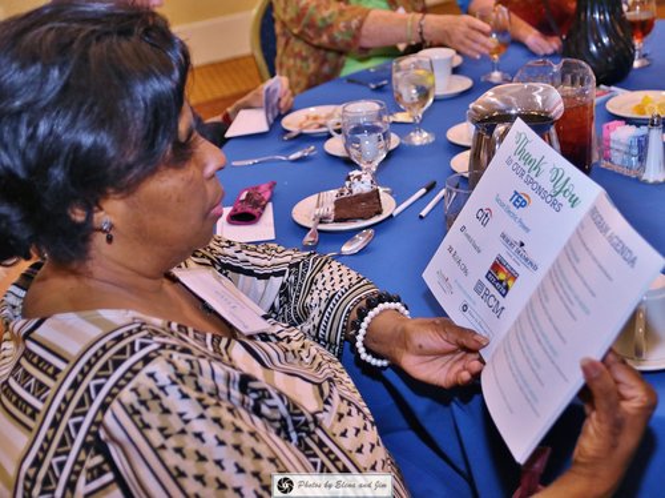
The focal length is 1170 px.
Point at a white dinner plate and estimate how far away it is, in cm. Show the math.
Pixel: (341, 225)
Opposite edges: (291, 216), (394, 209)
Apparent span = √((394 - 291)² + (216 - 209)²) = 103 px
Physical span ≈ 18.1 cm
Distance from the camera = focal length × physical span / apparent span = 1170 × 18.1 / 103 = 205.6 cm
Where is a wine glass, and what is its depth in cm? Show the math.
Pixel: (414, 92)
Opposite edges: (410, 56), (419, 144)
Apparent span = √((419 - 410)² + (144 - 56)²) = 88 px
Physical span ≈ 17.4 cm
Distance from the camera = focal length × physical span / apparent span = 1170 × 17.4 / 88 = 231.3 cm
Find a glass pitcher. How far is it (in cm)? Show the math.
Pixel: (573, 105)
Opposite edges: (548, 60), (589, 172)
Apparent span = √((589 - 548)² + (172 - 60)²) = 119 px
Physical span ≈ 20.2 cm
Distance from the camera = focal length × physical span / apparent span = 1170 × 20.2 / 119 = 198.6 cm
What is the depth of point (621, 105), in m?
2.21
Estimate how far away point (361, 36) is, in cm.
284.0
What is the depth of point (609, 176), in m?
1.99
